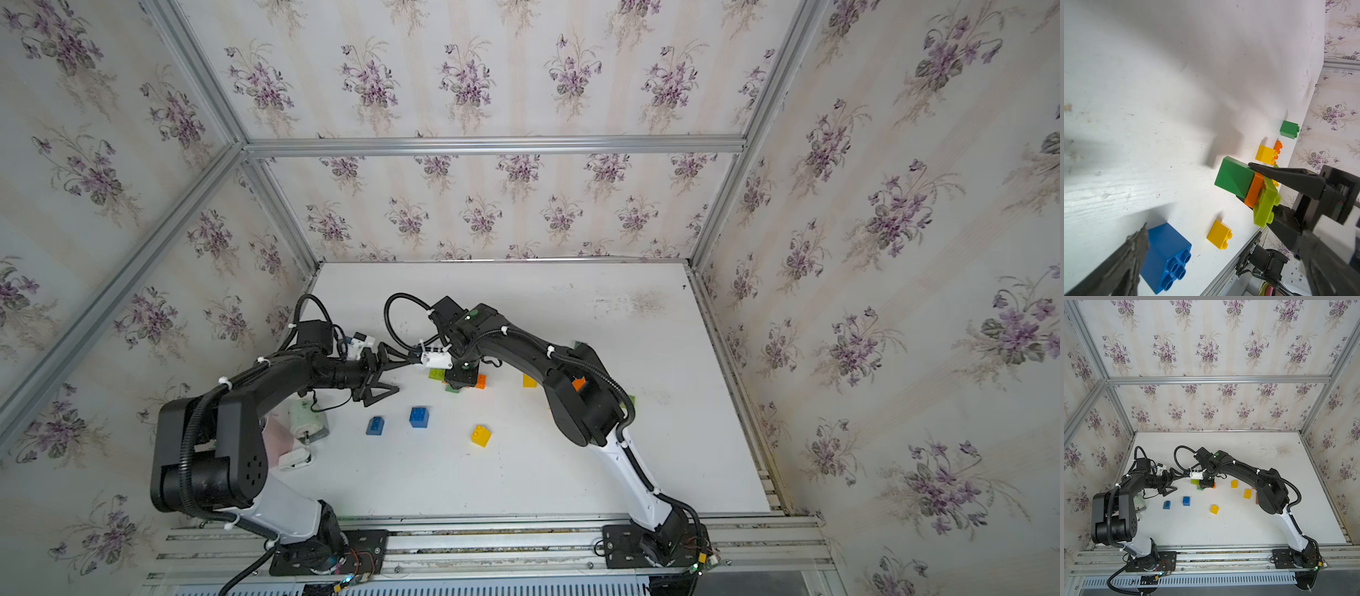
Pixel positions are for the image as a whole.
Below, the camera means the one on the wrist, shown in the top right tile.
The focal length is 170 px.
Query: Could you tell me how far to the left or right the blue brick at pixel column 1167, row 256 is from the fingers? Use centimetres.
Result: Looks like 5 centimetres left.
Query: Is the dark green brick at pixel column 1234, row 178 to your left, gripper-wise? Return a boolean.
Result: false
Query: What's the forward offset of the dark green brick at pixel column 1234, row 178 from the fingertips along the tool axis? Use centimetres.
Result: 9 centimetres ahead.
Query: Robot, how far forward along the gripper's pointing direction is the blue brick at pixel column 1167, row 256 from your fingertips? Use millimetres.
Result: It's 24 millimetres.
